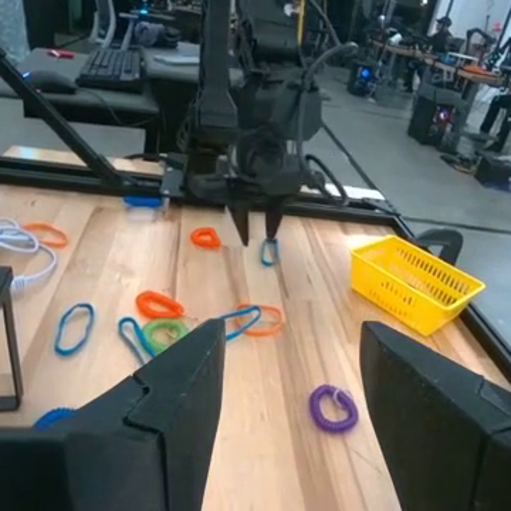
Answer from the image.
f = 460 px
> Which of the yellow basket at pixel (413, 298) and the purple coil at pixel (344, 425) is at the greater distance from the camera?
the yellow basket
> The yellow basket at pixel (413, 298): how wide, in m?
approximately 0.150 m
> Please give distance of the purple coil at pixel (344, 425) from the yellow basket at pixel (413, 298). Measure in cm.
approximately 20.9 cm
